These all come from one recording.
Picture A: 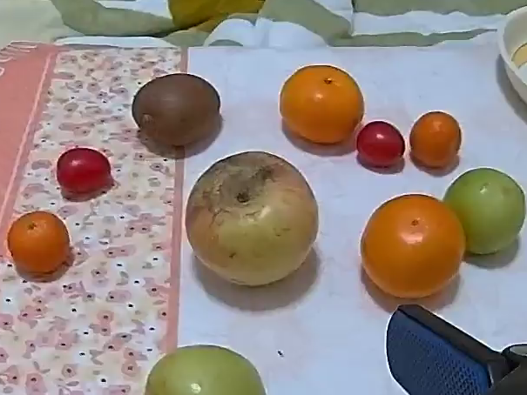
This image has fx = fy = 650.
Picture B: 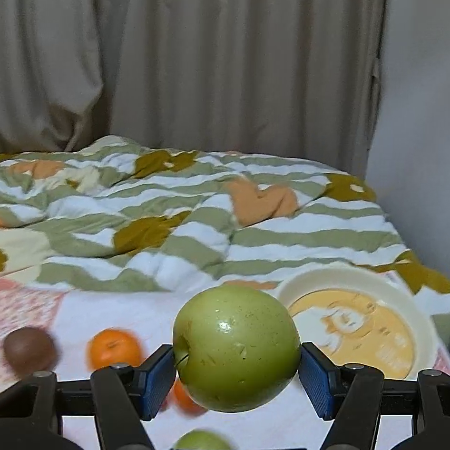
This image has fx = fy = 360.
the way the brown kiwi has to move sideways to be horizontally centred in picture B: right.
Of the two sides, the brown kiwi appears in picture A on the left.
